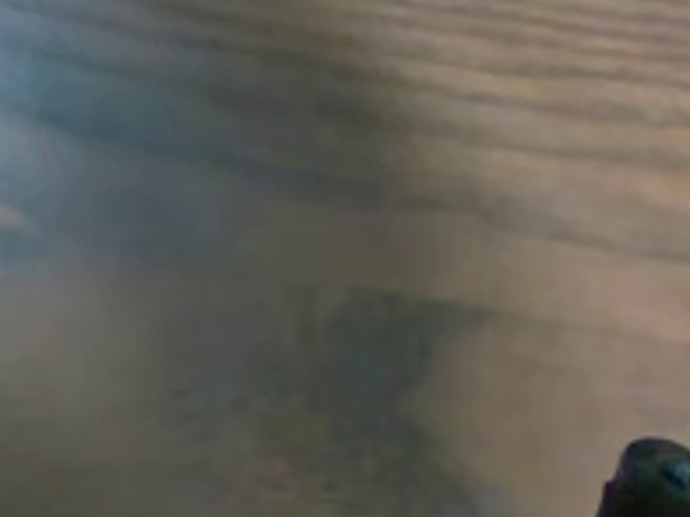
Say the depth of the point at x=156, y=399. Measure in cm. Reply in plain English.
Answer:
The camera is separated from the point at x=156, y=399 by 18.0 cm.
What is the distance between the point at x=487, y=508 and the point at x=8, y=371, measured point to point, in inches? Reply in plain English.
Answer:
From the point at x=487, y=508 to the point at x=8, y=371 it is 3.2 in.
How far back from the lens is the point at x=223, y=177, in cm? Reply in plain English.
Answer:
The distance between the lens and the point at x=223, y=177 is 19.6 cm.
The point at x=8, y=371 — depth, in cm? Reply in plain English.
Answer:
The point at x=8, y=371 lies at roughly 17.1 cm from the camera.
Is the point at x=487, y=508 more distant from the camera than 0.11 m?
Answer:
Yes.
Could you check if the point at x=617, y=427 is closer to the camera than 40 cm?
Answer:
Yes.
